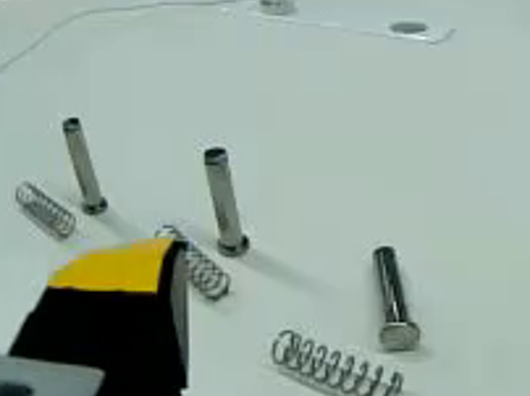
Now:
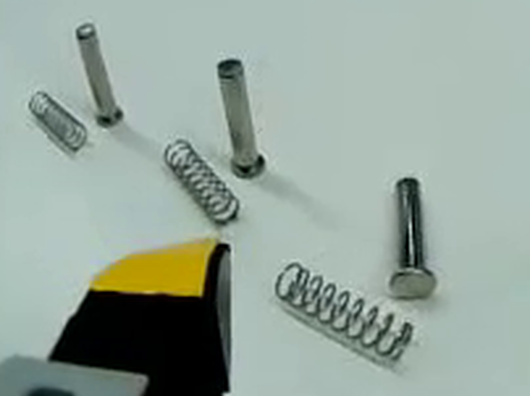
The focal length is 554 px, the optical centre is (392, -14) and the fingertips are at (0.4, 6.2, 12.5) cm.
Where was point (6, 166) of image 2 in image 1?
out of view
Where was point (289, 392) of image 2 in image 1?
out of view
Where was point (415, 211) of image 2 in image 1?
[394, 275]
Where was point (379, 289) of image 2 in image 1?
[367, 346]
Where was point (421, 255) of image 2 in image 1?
[404, 313]
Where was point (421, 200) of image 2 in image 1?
[399, 266]
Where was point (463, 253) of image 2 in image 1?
[445, 309]
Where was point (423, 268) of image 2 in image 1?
[408, 322]
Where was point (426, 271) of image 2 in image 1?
[410, 324]
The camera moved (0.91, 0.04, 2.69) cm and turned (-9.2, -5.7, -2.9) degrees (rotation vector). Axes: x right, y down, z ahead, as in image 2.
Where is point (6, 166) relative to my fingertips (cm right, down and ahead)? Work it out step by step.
Same point in image 1: out of view, so can't triangulate
Depth by eye ≈ 23.3 cm
Right of the camera ≈ -20.8 cm
Down from the camera ≈ 9.7 cm
From the fingertips = (right, down, depth) − fingertips = (-20.8, 9.7, 23.3) − (0.4, 6.2, 12.5) = (-21.2, 3.5, 10.8) cm
Would the fingertips close on that exact spot? no
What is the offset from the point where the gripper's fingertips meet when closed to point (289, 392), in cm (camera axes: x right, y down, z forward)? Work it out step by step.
Same point in image 1: out of view, so can't triangulate
Depth by eye ≈ 14.3 cm
Right of the camera ≈ -3.4 cm
Down from the camera ≈ 13.2 cm
From the fingertips = (right, down, depth) − fingertips = (-3.4, 13.2, 14.3) − (0.4, 6.2, 12.5) = (-3.8, 7.0, 1.8) cm
Would the fingertips close on that exact spot? no
